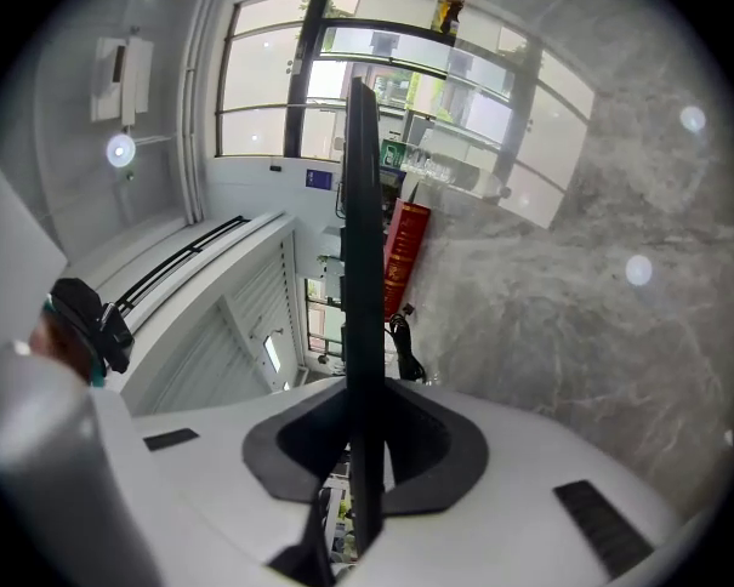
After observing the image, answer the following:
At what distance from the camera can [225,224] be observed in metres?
2.851

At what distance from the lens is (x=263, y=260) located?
2.989 m

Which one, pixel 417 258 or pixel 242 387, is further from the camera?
pixel 242 387

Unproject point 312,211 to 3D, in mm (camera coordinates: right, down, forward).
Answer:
(-977, -1461, 3034)

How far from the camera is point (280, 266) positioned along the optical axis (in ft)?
12.037

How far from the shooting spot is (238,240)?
2.170 metres

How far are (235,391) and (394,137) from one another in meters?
4.929

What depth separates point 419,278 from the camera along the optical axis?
0.983 feet

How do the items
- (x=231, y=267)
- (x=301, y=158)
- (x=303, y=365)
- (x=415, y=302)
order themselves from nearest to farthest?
(x=415, y=302), (x=231, y=267), (x=301, y=158), (x=303, y=365)

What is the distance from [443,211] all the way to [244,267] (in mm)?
2486

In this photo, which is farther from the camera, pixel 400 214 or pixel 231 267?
pixel 231 267

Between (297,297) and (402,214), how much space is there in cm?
458.9

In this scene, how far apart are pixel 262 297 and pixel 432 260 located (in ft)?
11.837

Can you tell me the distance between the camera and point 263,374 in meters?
3.371

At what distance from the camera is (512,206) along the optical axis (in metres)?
0.094

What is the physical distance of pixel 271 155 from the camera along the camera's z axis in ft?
8.386

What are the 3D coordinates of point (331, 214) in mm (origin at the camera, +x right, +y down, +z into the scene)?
(-617, -1390, 3018)
